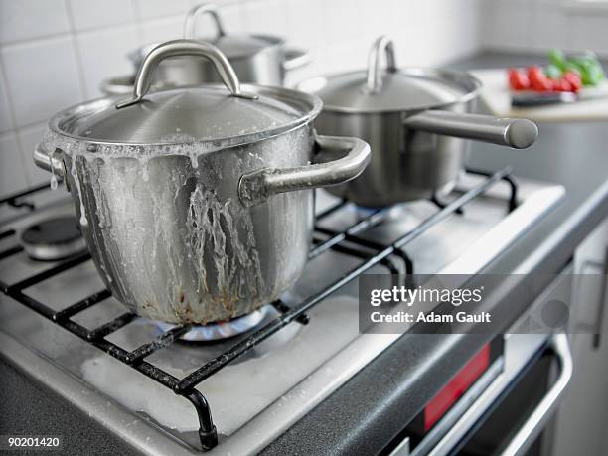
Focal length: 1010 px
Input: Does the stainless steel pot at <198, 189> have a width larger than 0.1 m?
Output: yes
